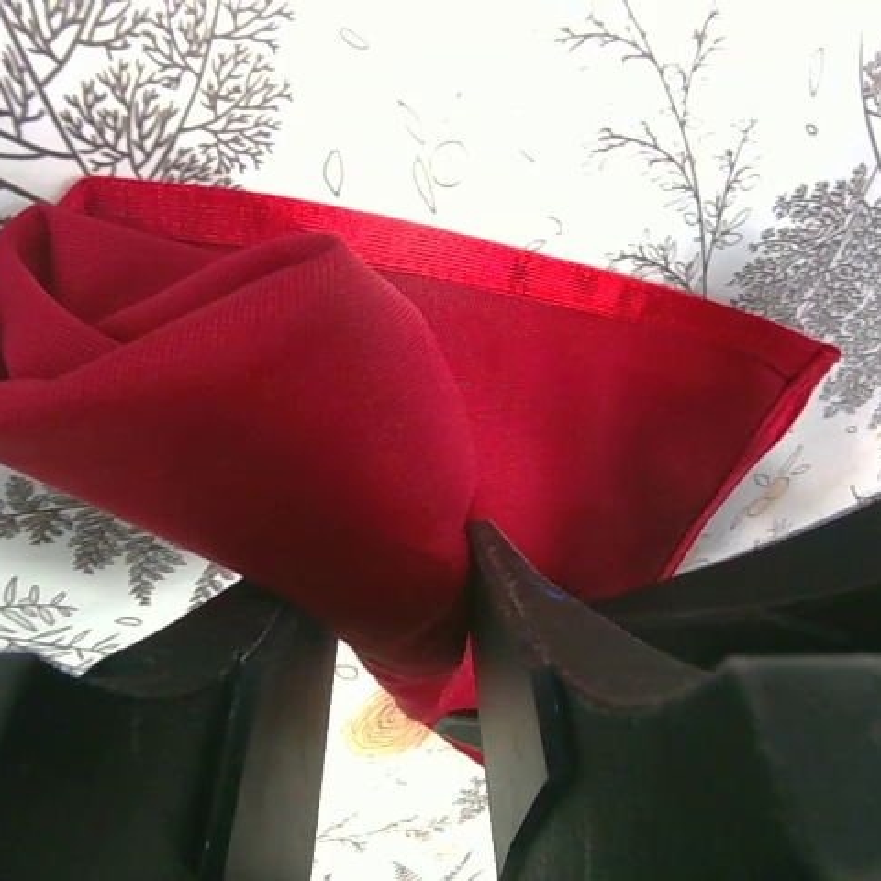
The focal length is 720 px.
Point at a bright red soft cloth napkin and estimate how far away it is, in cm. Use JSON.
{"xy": [294, 386], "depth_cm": 10.0}
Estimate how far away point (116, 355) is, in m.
0.093
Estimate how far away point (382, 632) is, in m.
0.128
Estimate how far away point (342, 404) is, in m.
0.104
